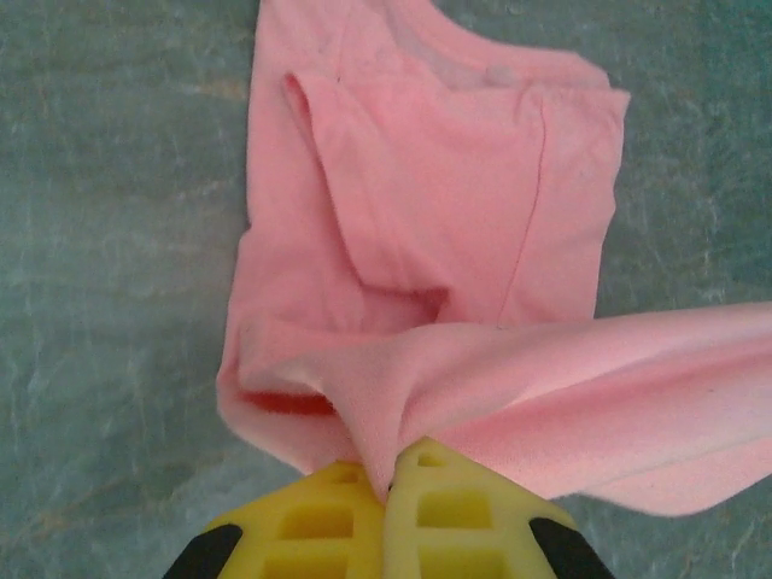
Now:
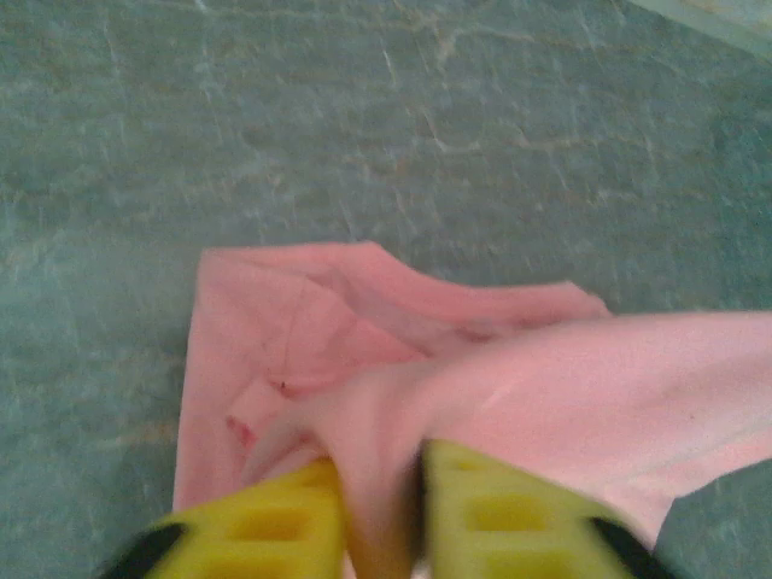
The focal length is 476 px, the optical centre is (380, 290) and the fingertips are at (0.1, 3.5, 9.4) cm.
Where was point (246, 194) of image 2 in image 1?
out of view
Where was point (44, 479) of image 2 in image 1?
[136, 104]
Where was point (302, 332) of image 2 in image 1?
[353, 39]
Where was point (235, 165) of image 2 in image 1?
out of view
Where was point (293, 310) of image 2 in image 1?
[345, 18]
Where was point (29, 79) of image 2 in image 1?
out of view
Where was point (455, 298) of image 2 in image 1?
[480, 48]
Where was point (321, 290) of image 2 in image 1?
[367, 9]
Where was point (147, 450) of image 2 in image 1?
[222, 102]
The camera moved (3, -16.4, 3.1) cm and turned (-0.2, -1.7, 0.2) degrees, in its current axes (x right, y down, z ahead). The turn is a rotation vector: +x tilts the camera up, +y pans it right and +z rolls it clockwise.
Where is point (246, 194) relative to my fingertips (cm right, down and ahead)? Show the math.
In image 1: out of view, so can't triangulate
Depth by eye ≈ 23.2 cm
Right of the camera = (x - centre x) × depth / focal length = (246 - 380) × 23.2 / 476 = -6.5 cm
Down from the camera = (y - centre y) × depth / focal length = (194 - 290) × 23.2 / 476 = -4.7 cm
Offset = (right, down, depth) - fingertips = (-6.5, -4.7, 23.2) - (0.1, 3.5, 9.4) = (-6.6, -8.2, 13.8) cm
Between the fingers? no
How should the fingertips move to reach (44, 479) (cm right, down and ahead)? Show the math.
In image 1: (136, 104)
Lens distortion: small
Without the rotation = (136, 104) rotated by (0.2, 1.7, -0.2) degrees = (153, 106)
Disparity in y = 106 - 479 = -373 px
Pixels from centre = 106 - 290 = -184 px
Depth = (focal length × move down - pixels from centre × move ahead) / disparity = (476 × (-16.4) - (-184) × 3.1) / (-373) = (-7806.4 - (-570.4)) / (-373) = -7236 / (-373) = 19.4 cm
Right of the camera ≈ -13.9 cm
Down from the camera ≈ 7.8 cm
Offset = (right, down, depth) - fingertips = (-13.9, 7.8, 19.4) - (0.1, 3.5, 9.4) = (-14.0, 4.3, 10.0) cm
Between the fingers? no
